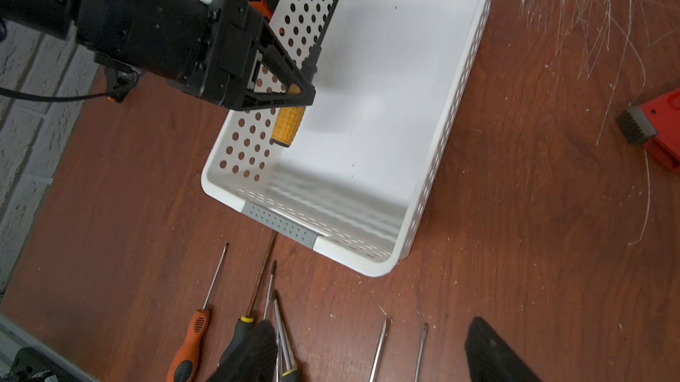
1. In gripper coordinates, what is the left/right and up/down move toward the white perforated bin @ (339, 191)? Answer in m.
0.034 m left, 0.058 m down
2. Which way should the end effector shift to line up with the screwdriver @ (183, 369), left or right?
left
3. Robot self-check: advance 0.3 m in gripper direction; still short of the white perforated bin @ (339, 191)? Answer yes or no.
no
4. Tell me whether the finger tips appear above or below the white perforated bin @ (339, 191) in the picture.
below
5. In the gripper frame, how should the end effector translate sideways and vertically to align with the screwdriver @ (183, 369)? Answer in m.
0.200 m left, 0.213 m down
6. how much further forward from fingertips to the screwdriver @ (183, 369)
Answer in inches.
4.5 in
